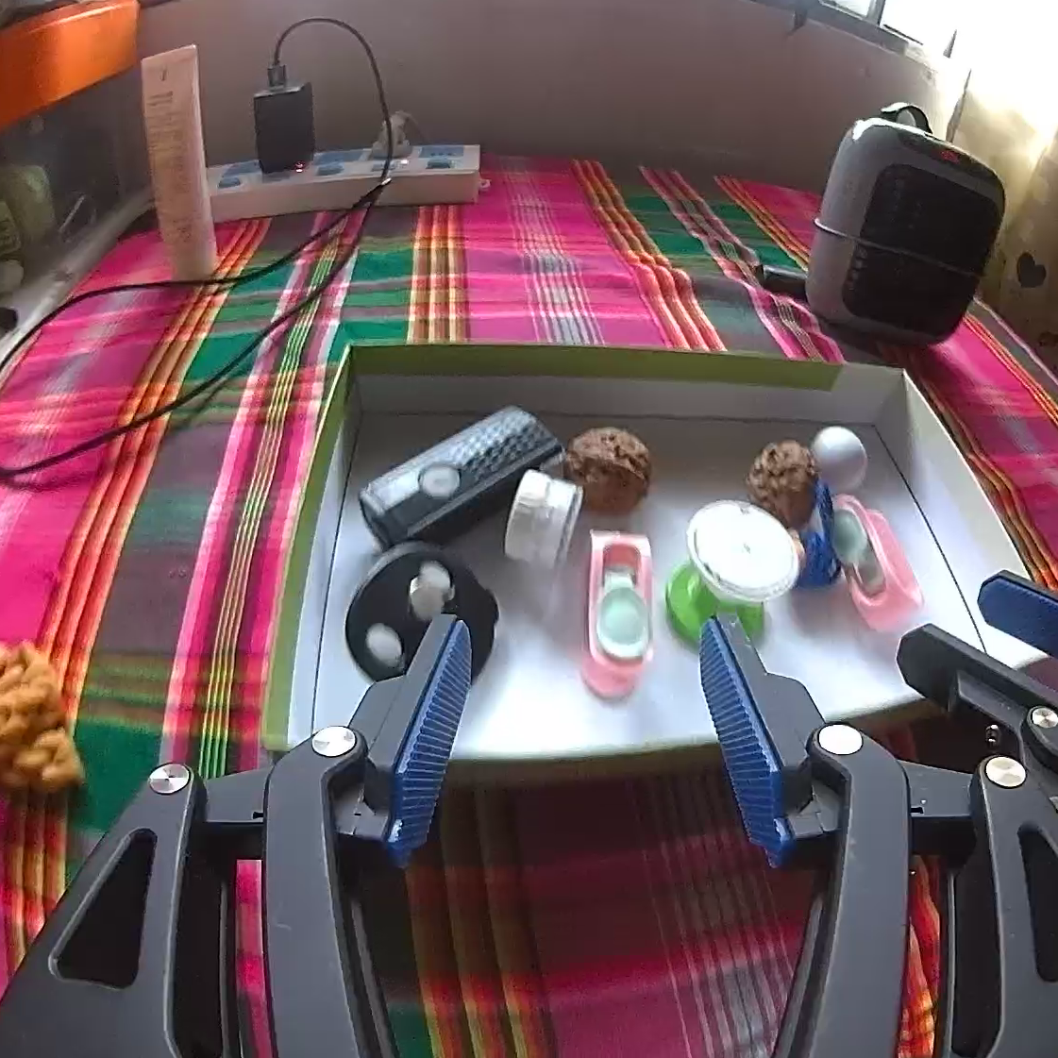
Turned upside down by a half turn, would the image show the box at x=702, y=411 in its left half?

Yes

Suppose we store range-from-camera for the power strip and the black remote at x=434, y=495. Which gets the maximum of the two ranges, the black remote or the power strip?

The power strip

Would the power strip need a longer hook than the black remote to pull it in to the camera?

Yes

